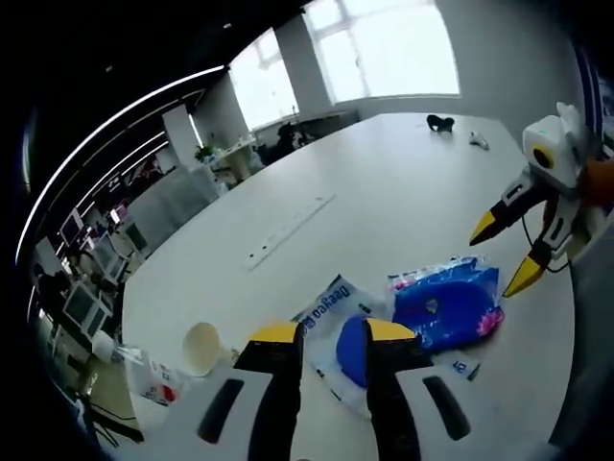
the point at (290,93) vs the point at (420,74) farther = the point at (290,93)
the point at (426,129) vs the point at (417,195) closest = the point at (417,195)
measured depth of the point at (470,224) = 31.0cm
the point at (220,124) z-depth = 416.2cm
the point at (409,289) camera depth = 18.8cm
est. distance the point at (426,129) to the point at (290,93) = 273.3cm
